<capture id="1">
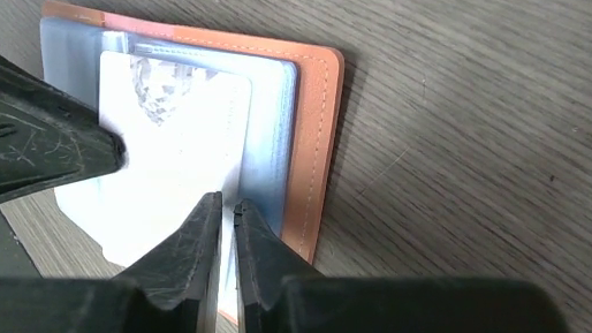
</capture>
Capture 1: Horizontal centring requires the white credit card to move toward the right.
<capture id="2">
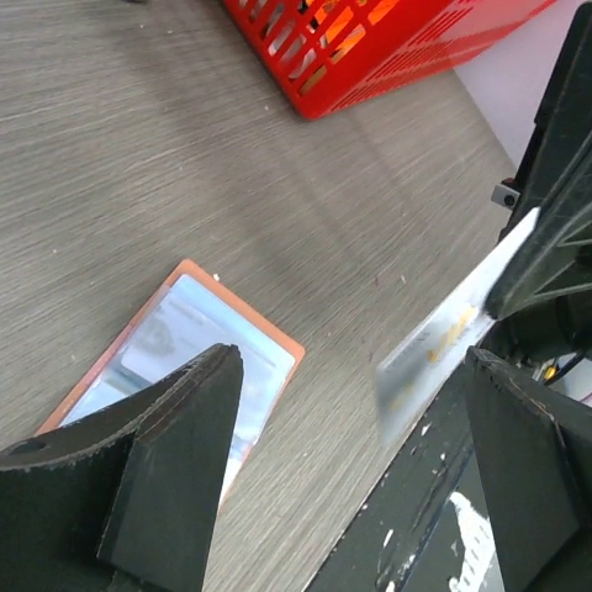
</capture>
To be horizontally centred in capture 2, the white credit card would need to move left.
